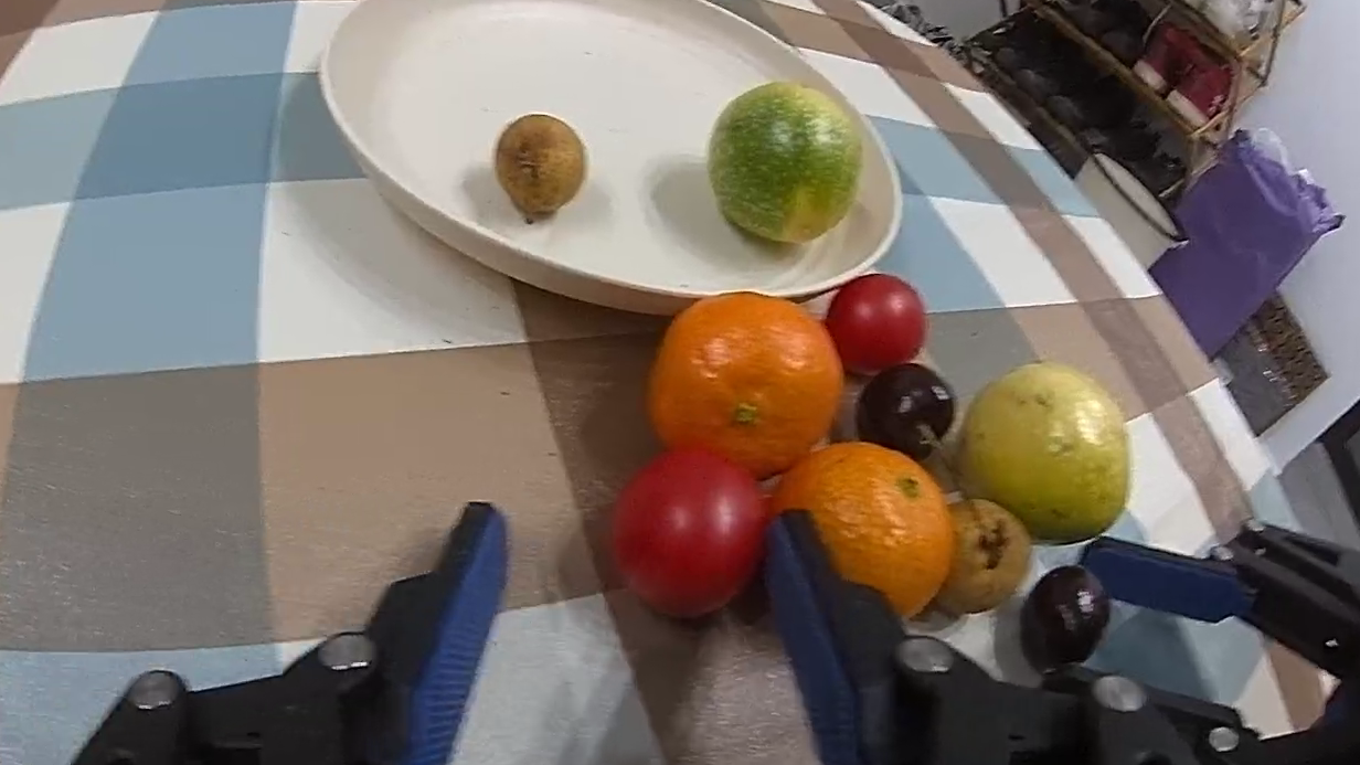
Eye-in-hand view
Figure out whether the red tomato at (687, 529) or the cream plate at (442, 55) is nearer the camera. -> the red tomato
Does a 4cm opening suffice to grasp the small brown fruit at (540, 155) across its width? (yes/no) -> yes
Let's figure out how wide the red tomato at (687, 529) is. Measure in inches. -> roughly 1.2in
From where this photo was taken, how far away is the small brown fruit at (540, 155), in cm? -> roughly 17.3cm
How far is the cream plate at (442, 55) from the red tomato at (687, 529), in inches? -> roughly 7.7in
